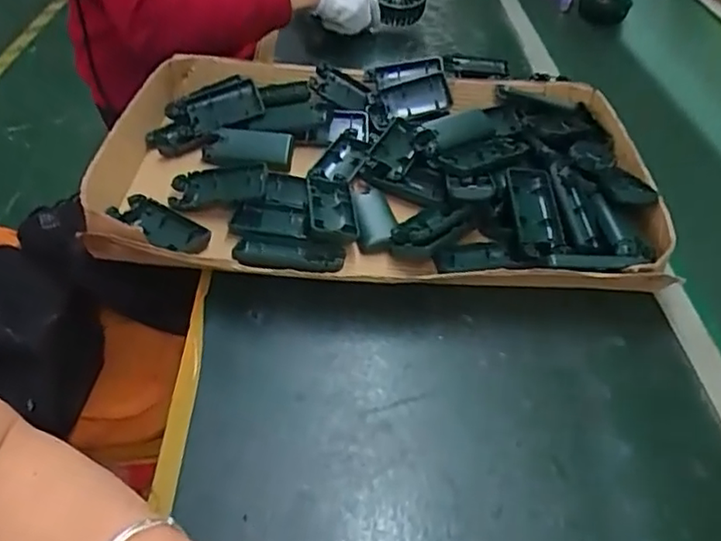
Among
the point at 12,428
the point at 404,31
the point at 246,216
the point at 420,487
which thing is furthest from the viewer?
the point at 404,31

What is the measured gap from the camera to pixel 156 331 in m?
0.667

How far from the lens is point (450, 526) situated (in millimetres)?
391

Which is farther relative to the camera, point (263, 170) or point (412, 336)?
point (263, 170)

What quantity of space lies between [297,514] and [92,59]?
0.710 meters

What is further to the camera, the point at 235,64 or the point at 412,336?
the point at 235,64

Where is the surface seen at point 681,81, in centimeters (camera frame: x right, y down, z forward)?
(61.4, -36.1, 114.4)

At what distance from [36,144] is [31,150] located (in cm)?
2.6

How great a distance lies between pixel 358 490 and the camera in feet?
1.328

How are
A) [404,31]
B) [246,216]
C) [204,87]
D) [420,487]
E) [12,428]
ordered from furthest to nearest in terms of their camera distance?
[404,31]
[204,87]
[246,216]
[420,487]
[12,428]

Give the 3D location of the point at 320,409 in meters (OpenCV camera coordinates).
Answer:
(-0.029, 0.101, 0.450)

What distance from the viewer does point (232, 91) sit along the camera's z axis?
0.686 metres

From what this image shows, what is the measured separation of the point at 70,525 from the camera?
33.1 centimetres

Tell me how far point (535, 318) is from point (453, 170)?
176 millimetres

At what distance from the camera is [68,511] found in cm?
33.4

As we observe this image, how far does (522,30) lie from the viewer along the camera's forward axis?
1035 mm

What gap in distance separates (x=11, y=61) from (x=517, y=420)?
2295 mm

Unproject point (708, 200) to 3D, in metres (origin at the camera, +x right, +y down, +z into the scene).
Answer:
(0.424, -0.085, 0.727)

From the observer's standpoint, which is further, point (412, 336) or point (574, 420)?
point (412, 336)

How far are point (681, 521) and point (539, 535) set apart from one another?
96 millimetres

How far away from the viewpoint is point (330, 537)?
38.1cm

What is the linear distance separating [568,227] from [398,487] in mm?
296

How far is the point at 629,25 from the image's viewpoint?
109.0 centimetres
